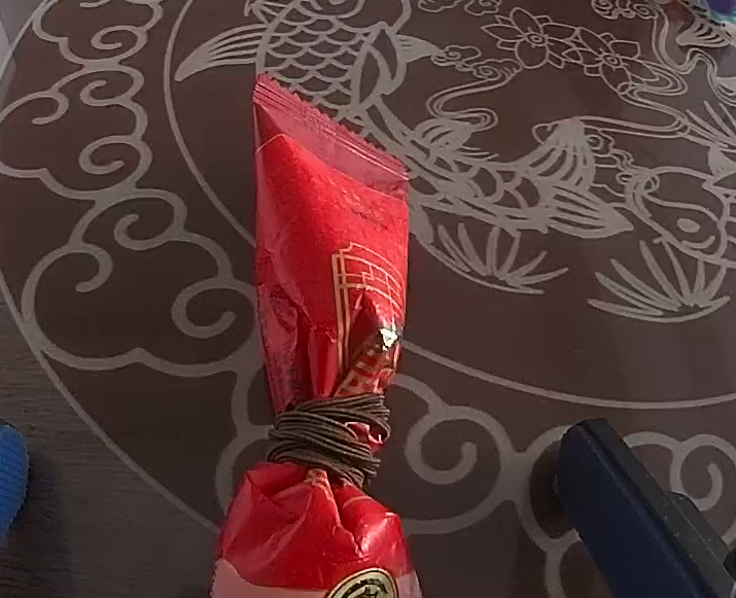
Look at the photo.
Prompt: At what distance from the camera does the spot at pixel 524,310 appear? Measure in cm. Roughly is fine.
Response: Approx. 14 centimeters

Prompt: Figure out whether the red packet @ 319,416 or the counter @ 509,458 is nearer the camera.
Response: The red packet

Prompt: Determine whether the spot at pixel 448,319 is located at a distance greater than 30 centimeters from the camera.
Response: No

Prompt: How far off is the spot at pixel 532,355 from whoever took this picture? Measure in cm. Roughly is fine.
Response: Approx. 13 centimeters

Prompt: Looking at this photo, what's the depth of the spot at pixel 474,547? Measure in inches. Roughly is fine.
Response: Approx. 4 inches

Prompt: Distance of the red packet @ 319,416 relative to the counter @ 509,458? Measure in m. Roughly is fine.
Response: Approx. 0.05 meters

